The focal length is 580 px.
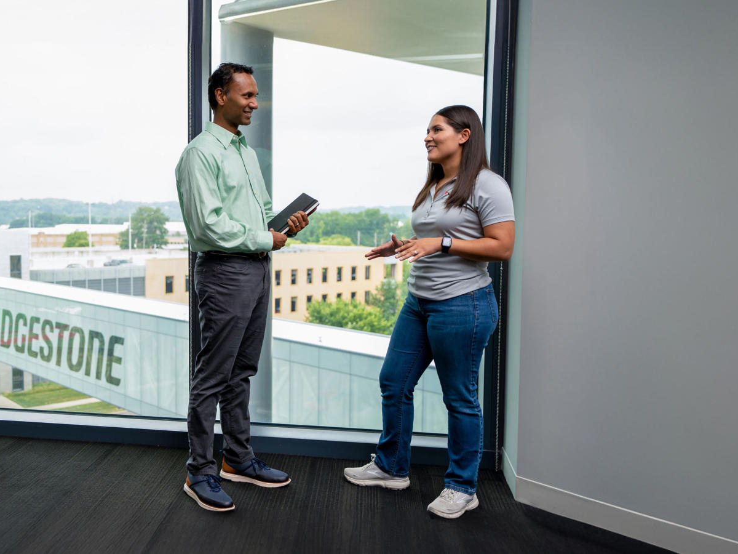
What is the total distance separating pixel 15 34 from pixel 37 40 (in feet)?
0.36

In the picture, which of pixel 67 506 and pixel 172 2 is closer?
pixel 67 506

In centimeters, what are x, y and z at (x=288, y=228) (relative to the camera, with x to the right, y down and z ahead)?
(-31, -19, 221)

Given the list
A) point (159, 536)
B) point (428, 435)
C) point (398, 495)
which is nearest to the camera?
point (159, 536)

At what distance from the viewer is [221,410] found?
2.34 meters

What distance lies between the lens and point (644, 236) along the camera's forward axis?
2.00m

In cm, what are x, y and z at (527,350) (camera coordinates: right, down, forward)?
(62, 29, 227)

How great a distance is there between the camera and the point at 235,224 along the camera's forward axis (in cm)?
205

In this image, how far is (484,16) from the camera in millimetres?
2523

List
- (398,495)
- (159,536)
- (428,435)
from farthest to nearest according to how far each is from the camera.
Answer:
1. (428,435)
2. (398,495)
3. (159,536)

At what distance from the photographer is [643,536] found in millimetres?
2000

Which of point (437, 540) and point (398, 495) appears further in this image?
point (398, 495)

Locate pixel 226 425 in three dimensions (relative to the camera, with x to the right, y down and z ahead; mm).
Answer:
(-579, 601, 2342)

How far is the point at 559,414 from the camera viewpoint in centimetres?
220

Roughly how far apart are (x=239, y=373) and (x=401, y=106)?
4.48ft

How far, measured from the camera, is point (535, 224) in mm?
2221

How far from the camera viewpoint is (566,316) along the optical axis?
2.18 meters

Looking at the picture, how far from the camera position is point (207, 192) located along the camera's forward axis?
200cm

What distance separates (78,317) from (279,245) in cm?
139

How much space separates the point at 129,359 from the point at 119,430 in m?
0.35

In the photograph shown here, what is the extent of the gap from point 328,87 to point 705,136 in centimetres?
153

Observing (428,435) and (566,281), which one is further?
(428,435)

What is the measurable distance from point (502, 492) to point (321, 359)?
994 millimetres
